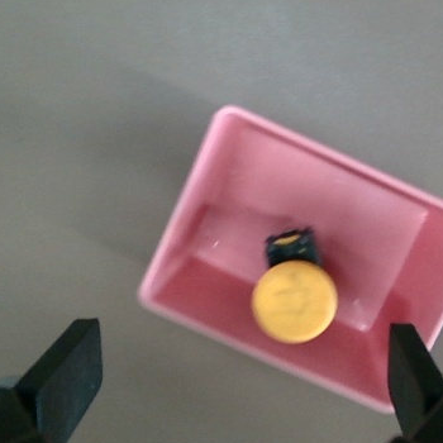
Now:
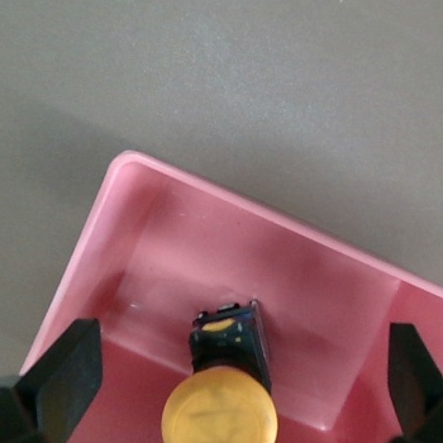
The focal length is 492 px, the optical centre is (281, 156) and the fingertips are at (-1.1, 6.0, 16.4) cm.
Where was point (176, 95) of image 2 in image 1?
[249, 65]
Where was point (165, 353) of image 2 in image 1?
[241, 268]
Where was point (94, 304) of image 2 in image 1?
[194, 225]
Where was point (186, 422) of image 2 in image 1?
[271, 298]
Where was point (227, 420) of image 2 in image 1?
[300, 297]
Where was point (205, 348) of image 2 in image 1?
[277, 257]
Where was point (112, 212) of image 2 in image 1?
[215, 151]
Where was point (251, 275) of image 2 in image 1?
[309, 207]
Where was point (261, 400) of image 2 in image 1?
[325, 283]
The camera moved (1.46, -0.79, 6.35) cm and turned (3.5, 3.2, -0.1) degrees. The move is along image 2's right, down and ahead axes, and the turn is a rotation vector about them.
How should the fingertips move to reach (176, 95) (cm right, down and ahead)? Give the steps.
Match in image 1: (249, 65)
Lens distortion: small
With the camera's turn undone = (249, 65) rotated by (-3.5, -3.2, 0.1) degrees = (222, 95)
Parallax in x = 222 − 176 = 46 px
Pixels from centre = 222 − 281 = -59 px
Depth = (focal length × move right − pixels from centre × move ahead) / parallax = (492 × 1.46 − (-59) × 6.35) / 46 = (718.32 − (-374.65)) / 46 = 1092.97 / 46 = 23.8 cm
Right of the camera = (x − centre x) × depth / focal length = (176 − 281) × 23.8 / 492 = -5.1 cm
Down from the camera = (y − centre y) × depth / focal length = (95 − 156) × 23.8 / 492 = -3.0 cm
Offset = (right, down, depth) − fingertips = (-5.1, -3.0, 23.8) − (-1.1, 6.0, 16.4) = (-4.0, -9.0, 7.4) cm
Is that point where the fingertips would close? no
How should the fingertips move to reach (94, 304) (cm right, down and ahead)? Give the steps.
Match in image 1: (194, 225)
Lens distortion: small
With the camera's turn undone = (194, 225) rotated by (-3.5, -3.2, 0.1) degrees = (164, 257)
Parallax in x = 164 − 94 = 70 px
Pixels from centre = 164 − 281 = -117 px
Depth = (focal length × move right − pixels from centre × move ahead) / parallax = (492 × 1.46 − (-117) × 6.35) / 70 = (718.32 − (-742.95)) / 70 = 1461.27 / 70 = 20.9 cm
Right of the camera = (x − centre x) × depth / focal length = (94 − 281) × 20.9 / 492 = -7.9 cm
Down from the camera = (y − centre y) × depth / focal length = (304 − 156) × 20.9 / 492 = 6.3 cm
Offset = (right, down, depth) − fingertips = (-7.9, 6.3, 20.9) − (-1.1, 6.0, 16.4) = (-6.8, 0.3, 4.5) cm
Is that point where the fingertips would close? no
